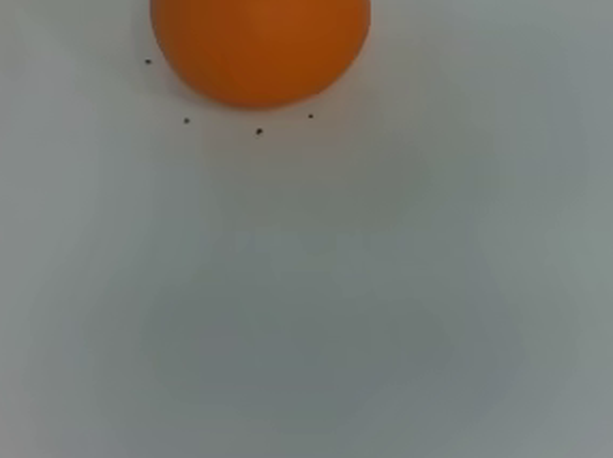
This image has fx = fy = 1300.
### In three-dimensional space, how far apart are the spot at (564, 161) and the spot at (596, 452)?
Around 12.5cm.

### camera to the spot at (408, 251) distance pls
Around 46.3cm.

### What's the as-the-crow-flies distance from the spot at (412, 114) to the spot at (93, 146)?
Around 12.4cm.

